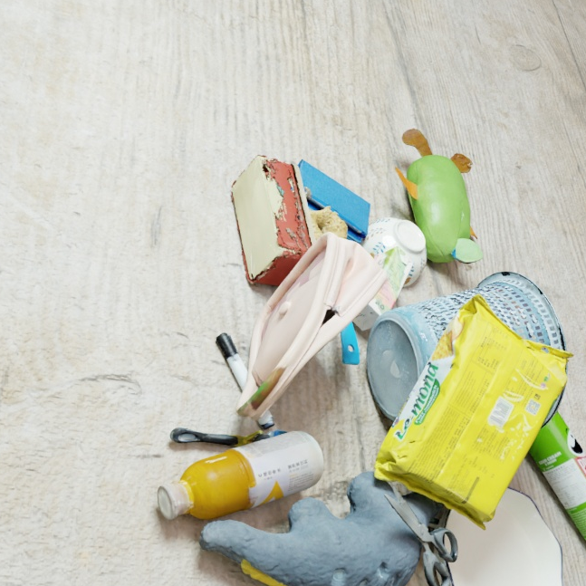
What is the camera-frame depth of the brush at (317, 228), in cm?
113.1
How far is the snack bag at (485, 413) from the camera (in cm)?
97.9
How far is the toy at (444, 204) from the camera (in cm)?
135.9
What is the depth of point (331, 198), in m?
1.227
